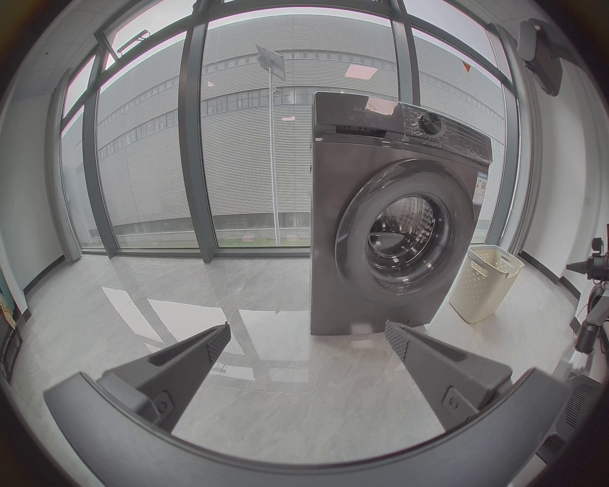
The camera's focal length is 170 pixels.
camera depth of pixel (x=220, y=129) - 0.916 m
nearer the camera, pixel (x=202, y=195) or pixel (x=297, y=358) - pixel (x=297, y=358)
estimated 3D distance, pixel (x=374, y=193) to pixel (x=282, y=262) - 0.926 m
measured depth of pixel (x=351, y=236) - 0.405 m
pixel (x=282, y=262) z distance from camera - 1.205 m
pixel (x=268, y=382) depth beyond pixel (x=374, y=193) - 0.083 m
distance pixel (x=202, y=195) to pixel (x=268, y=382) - 1.204 m
